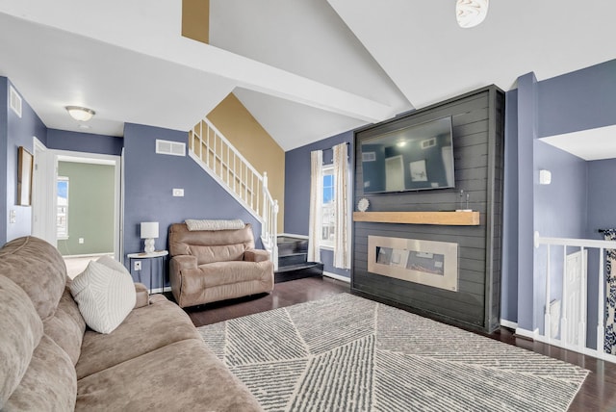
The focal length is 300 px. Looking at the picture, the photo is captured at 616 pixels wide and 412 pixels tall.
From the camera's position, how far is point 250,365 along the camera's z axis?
2.23 meters

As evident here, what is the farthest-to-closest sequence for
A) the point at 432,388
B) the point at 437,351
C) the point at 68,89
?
the point at 68,89 → the point at 437,351 → the point at 432,388

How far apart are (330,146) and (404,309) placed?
3.01m

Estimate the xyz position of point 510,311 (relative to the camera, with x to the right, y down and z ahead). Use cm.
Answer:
(207, 108, 304)

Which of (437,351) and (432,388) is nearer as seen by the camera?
(432,388)

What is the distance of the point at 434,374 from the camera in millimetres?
2119

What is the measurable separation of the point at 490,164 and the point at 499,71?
92 centimetres

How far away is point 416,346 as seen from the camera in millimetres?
2578

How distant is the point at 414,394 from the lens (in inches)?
74.5

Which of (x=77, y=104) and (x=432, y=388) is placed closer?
(x=432, y=388)

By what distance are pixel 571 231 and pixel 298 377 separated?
146 inches

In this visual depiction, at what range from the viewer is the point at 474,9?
5.73ft

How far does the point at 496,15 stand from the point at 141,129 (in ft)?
14.2

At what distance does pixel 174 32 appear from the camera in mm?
2516

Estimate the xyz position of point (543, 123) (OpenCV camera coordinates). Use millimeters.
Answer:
(2279, -797, 2875)

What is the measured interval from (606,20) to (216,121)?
550 cm

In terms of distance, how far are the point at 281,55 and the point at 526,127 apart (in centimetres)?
334

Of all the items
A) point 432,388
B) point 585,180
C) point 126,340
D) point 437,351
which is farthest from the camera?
point 585,180

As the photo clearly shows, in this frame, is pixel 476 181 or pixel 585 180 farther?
pixel 585 180

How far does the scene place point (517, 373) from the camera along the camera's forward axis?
2.15 m

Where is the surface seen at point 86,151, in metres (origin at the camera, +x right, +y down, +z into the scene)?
(-3.47, -0.85, 4.65)

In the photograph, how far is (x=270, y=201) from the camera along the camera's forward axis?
5.04 metres

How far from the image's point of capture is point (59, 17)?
2039 mm
